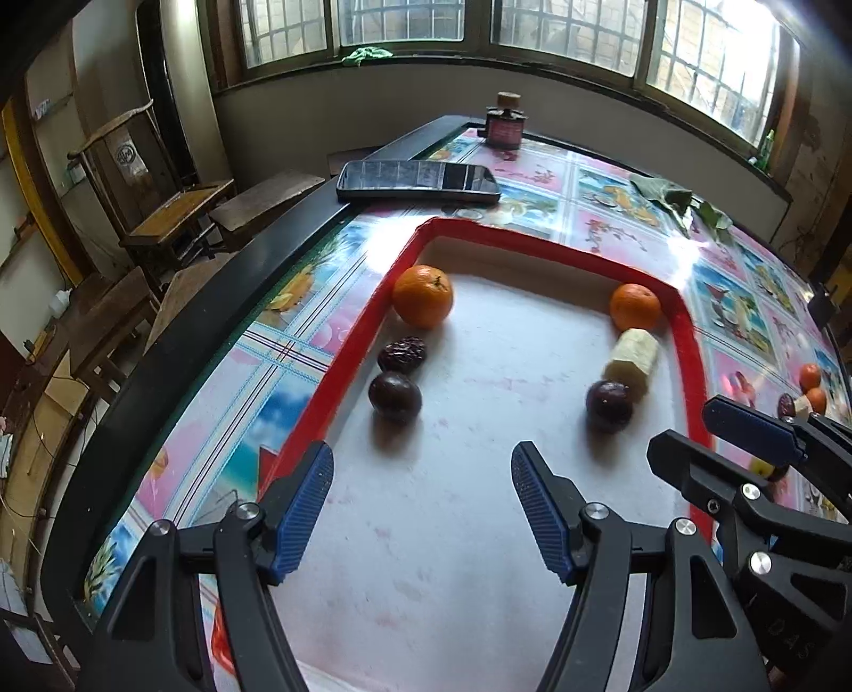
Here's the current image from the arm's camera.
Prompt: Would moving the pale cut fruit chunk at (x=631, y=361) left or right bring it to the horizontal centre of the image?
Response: left

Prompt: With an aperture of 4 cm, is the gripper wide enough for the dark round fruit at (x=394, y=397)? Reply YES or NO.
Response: YES

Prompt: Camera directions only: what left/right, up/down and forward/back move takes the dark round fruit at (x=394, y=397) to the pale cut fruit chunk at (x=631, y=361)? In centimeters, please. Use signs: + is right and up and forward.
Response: +12.6, +1.7, -0.1

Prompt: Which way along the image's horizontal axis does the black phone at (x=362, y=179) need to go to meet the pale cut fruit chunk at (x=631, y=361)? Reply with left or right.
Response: right

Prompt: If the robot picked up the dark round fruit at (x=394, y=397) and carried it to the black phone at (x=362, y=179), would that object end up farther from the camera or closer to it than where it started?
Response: farther

